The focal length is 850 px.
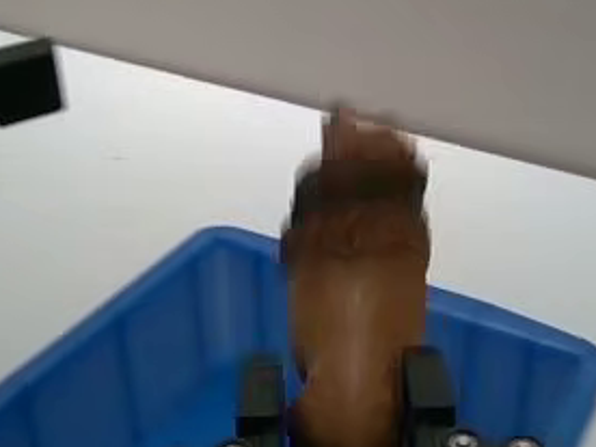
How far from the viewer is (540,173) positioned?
0.55 m

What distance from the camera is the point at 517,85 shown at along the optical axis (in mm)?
553

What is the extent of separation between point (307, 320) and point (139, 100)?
513 millimetres

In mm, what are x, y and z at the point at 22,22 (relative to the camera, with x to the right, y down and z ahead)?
(-257, -188, 788)

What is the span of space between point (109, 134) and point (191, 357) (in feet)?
0.89

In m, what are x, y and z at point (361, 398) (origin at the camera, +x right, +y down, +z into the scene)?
(0.012, 0.032, 0.158)

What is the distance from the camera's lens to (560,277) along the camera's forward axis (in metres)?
0.46

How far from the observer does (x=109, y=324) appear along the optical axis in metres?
0.33

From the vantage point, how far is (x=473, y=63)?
1.844 ft

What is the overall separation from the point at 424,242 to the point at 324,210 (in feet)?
0.07

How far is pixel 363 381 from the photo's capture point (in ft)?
0.52

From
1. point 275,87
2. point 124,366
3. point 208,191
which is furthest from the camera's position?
point 275,87

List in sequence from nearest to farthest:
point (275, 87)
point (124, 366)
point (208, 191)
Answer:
point (124, 366) → point (208, 191) → point (275, 87)

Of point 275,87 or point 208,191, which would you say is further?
point 275,87

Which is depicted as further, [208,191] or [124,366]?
[208,191]

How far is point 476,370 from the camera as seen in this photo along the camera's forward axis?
1.081 ft

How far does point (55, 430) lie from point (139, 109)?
1.187ft

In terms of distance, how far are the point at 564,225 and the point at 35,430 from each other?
325 mm

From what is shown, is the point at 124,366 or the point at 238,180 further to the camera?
the point at 238,180

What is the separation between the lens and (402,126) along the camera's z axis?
613 mm

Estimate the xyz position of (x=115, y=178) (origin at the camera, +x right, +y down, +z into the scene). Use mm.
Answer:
(-119, -30, 558)

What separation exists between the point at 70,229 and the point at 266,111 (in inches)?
7.41

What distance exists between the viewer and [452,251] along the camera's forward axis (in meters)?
0.48
